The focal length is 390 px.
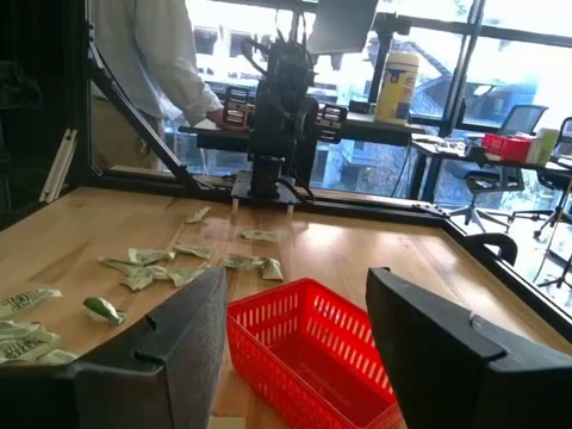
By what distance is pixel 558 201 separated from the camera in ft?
11.507

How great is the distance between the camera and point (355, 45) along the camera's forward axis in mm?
1198

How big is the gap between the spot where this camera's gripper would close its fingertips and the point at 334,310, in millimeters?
275

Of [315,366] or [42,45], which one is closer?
[315,366]

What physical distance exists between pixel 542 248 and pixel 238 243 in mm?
3539

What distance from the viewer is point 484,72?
348.0 centimetres

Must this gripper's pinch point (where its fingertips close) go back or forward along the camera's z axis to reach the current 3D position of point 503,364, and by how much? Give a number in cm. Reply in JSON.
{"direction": "back", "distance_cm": 5.0}

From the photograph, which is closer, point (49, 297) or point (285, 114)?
point (49, 297)

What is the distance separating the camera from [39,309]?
14.50 inches

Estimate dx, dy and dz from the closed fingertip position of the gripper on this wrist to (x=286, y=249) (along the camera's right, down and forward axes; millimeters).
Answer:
(-5, 35, 484)

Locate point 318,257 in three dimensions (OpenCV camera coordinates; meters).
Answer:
(0.048, 0.065, 0.583)

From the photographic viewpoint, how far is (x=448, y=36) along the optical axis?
134.66 inches

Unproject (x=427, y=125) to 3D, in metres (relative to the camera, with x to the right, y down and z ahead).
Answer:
(1.300, -0.821, 3.652)

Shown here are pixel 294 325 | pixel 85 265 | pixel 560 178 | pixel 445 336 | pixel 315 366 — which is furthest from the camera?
pixel 560 178

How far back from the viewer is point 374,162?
327.7 centimetres

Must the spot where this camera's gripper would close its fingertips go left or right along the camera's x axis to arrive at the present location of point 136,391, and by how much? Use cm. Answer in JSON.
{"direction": "left", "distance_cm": 2.4}

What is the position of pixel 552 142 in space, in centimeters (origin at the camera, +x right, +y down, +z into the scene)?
(162.0, -43.9, 243.4)

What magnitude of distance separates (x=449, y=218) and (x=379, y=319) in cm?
78.1

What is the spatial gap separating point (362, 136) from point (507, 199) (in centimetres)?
291.2

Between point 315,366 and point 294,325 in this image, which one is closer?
point 315,366

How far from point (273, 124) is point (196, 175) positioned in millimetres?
294

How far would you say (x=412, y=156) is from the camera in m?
2.985

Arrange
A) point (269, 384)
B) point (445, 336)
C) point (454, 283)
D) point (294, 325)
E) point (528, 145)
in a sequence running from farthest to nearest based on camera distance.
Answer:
point (528, 145) > point (454, 283) > point (294, 325) > point (269, 384) > point (445, 336)

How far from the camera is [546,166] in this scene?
2.461m

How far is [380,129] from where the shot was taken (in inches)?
48.94

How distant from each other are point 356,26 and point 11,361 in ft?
4.051

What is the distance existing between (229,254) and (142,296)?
0.514 feet
